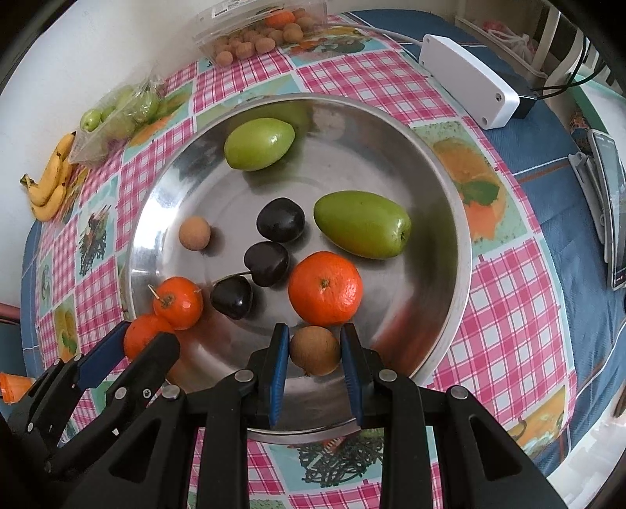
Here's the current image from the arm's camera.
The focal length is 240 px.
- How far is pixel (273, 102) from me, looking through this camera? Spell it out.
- Six inches
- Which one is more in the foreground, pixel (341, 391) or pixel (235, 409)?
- Pixel (235, 409)
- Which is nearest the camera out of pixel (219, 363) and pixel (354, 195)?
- Pixel (354, 195)
